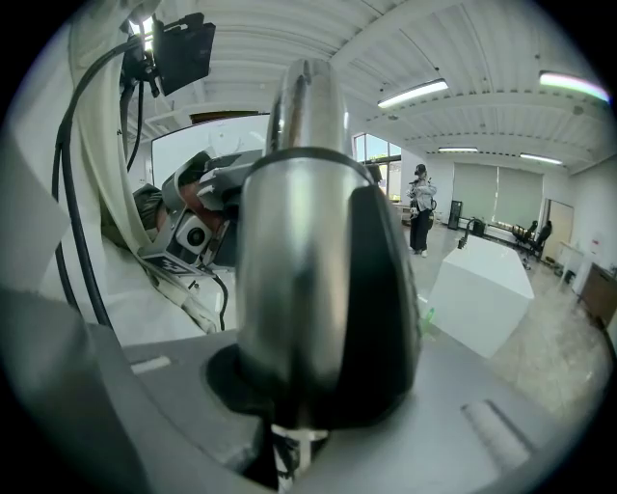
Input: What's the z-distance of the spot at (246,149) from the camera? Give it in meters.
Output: 0.993
